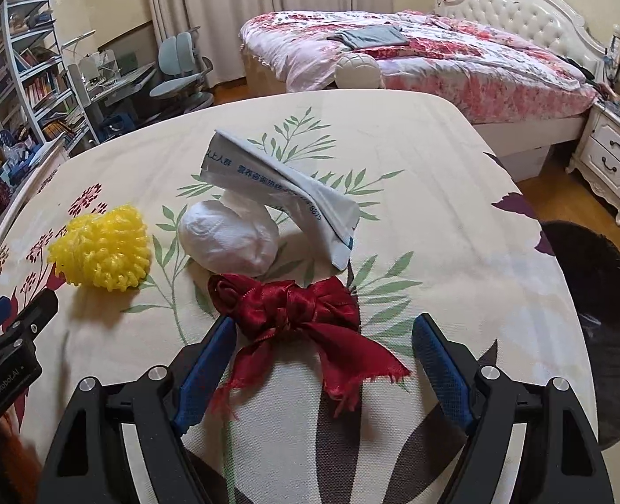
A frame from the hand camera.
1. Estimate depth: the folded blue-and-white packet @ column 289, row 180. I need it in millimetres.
Roughly 121 mm from the viewpoint.
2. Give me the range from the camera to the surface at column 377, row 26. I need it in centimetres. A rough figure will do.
That's 53 cm.
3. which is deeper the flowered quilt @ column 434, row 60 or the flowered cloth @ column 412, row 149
The flowered quilt is further.
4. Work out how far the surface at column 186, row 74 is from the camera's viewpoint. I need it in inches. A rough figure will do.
72 in, roughly.
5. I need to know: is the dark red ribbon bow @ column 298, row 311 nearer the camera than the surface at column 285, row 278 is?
yes
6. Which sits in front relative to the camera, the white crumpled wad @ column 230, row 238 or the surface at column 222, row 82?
That would be the white crumpled wad @ column 230, row 238.
